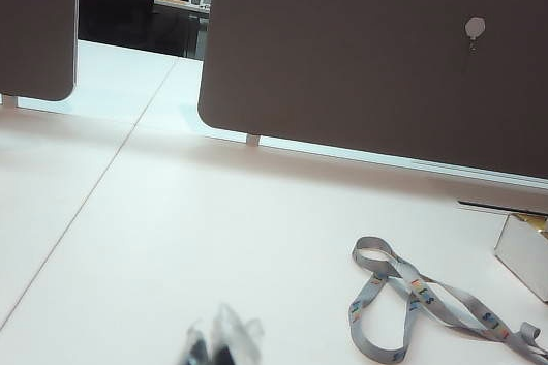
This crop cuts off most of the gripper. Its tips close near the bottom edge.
Distance of the lanyard near (411, 303) from the gripper fingertips? In inches, please. Just the number.
15.5
